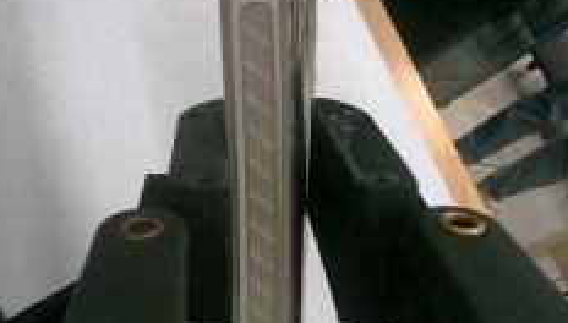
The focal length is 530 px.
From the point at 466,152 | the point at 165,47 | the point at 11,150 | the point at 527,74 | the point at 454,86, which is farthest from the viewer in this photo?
the point at 527,74

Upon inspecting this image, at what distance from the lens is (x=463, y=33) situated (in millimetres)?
1625

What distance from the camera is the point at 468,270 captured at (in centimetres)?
6.0

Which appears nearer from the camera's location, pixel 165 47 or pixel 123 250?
pixel 123 250

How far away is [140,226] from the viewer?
0.070 m

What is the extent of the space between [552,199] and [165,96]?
268.1 cm

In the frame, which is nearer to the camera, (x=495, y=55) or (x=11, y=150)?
(x=11, y=150)

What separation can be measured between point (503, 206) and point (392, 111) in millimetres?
1910

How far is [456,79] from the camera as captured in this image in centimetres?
200.3

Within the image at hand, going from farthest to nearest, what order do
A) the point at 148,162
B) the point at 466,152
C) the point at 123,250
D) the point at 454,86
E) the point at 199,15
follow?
the point at 454,86, the point at 466,152, the point at 199,15, the point at 148,162, the point at 123,250

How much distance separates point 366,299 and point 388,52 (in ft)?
1.575

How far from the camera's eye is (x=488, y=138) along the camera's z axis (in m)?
1.855

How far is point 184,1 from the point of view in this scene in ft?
1.039

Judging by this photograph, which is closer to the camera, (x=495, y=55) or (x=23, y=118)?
(x=23, y=118)

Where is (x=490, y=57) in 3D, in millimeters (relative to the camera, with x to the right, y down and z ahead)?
(711, -362, 1920)

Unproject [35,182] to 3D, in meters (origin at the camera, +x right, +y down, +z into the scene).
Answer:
(-0.095, 0.008, 0.195)

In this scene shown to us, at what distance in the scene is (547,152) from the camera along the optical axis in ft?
6.131

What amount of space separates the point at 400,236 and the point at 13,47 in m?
0.203

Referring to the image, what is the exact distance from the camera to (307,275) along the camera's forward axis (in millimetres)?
273

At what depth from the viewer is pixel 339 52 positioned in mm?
420

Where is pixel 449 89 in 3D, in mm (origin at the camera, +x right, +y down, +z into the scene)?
(615, -273, 2072)

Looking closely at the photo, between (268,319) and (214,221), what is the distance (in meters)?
0.022

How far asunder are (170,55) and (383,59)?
284 millimetres
